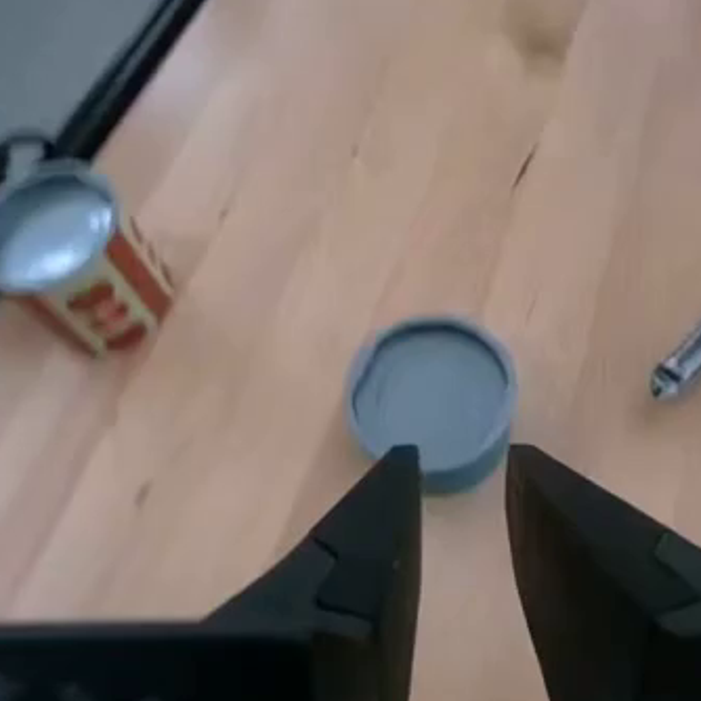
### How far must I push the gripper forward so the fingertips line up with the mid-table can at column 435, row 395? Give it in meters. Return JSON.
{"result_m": 0.144}

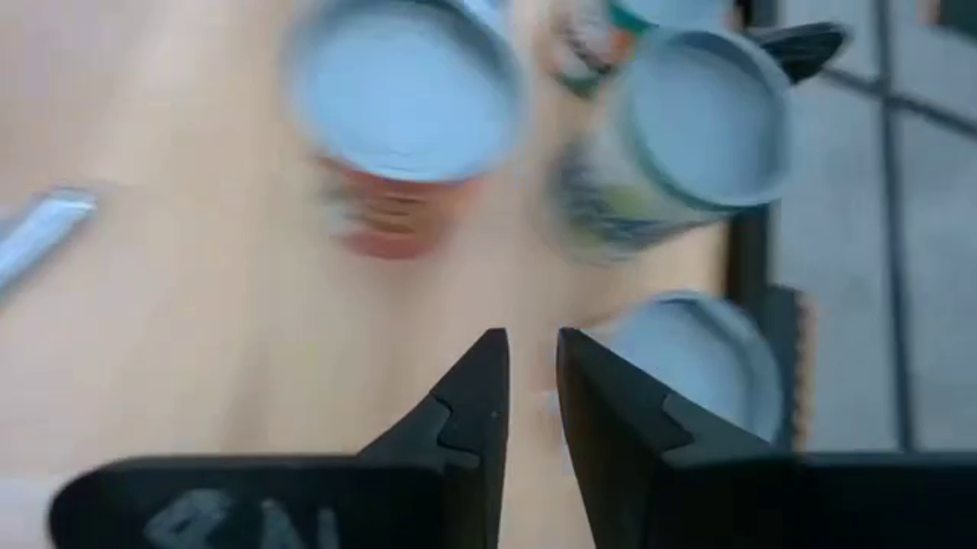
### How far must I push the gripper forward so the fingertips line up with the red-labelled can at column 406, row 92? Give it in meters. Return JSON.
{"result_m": 0.053}

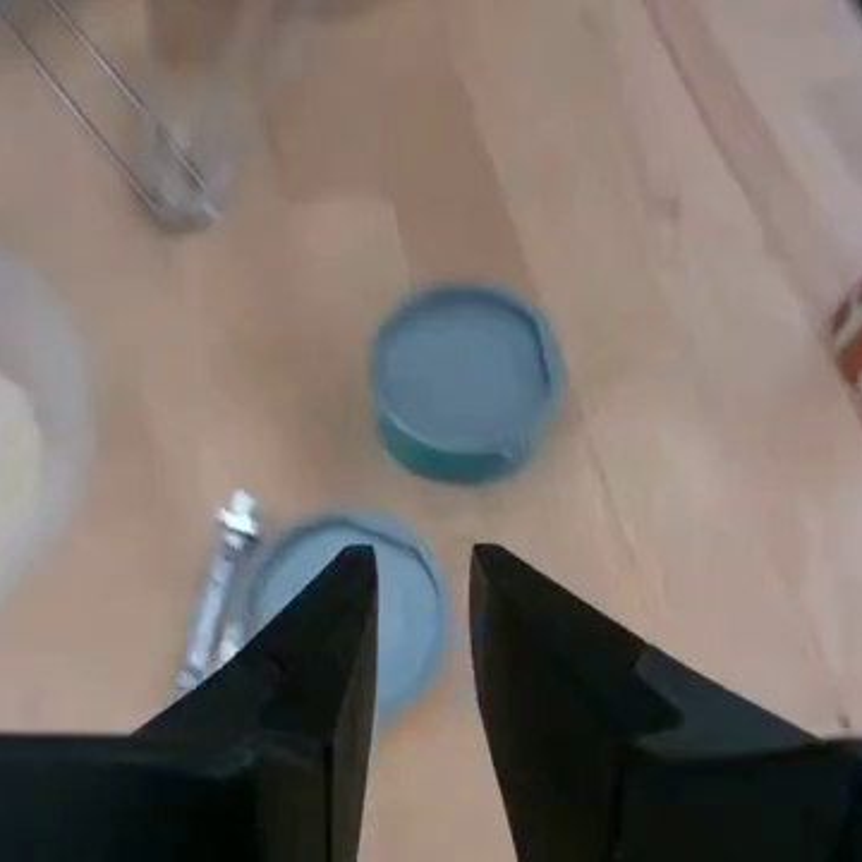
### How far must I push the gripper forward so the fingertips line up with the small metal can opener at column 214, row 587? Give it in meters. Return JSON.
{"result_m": 0.126}

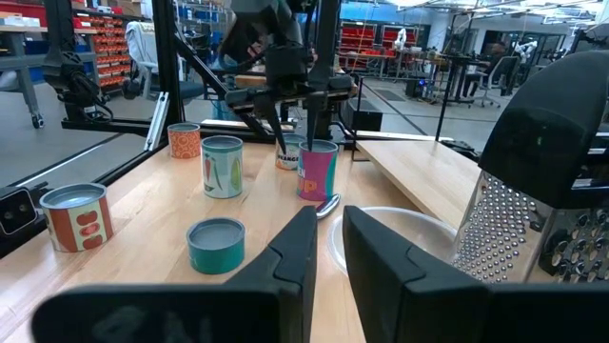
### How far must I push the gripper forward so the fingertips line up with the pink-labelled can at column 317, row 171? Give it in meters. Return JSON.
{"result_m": 0.355}

